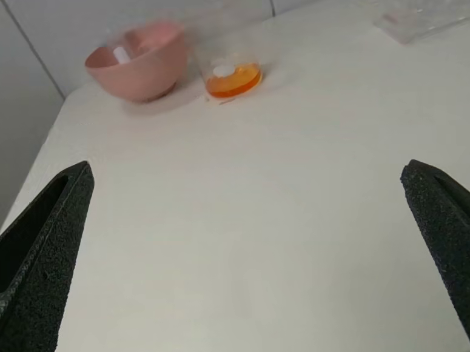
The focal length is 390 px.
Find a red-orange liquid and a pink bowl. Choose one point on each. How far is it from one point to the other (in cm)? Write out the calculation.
Red-orange liquid: at (227, 86), depth: about 48.7 cm
Pink bowl: at (138, 80), depth: about 50.8 cm
Offset across the image: about 11.5 cm
Depth offset = 50.8 - 48.7 = 2.1 cm
Distance = sqrt(offset across the image^2 + depth offset^2) = sqrt(11.5^2 + 2.1^2) = 11.7 cm
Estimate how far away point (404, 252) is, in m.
0.249
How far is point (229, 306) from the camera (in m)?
0.261
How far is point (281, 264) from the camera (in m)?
0.273
